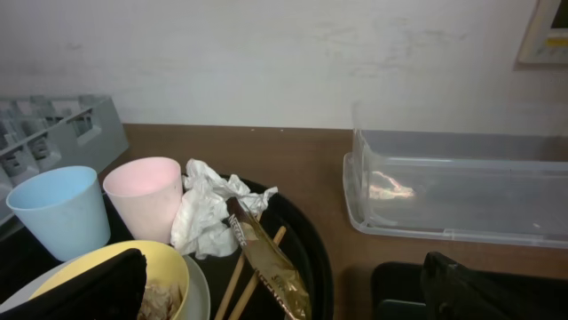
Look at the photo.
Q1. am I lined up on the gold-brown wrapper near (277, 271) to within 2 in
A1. Nope.

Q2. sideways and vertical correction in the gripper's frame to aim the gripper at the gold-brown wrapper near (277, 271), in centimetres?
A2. Left 0.5 cm, then down 13.3 cm.

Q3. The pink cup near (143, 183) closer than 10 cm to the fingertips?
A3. Nope.

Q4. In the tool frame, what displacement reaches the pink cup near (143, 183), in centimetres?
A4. Left 16.3 cm, then down 9.4 cm, then forward 22.0 cm.

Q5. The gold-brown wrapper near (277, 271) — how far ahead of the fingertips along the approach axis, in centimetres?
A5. About 12.7 cm.

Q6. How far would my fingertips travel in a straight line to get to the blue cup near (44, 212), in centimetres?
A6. About 27.4 cm.

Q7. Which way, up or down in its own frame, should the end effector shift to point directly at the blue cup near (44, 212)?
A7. Down.

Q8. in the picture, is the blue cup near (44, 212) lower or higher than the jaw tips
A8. Higher.

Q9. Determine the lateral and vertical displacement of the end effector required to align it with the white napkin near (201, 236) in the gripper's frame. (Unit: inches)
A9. Left 3.5 in, then down 5.3 in.

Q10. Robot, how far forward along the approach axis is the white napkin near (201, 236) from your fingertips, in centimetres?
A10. About 17.7 cm.

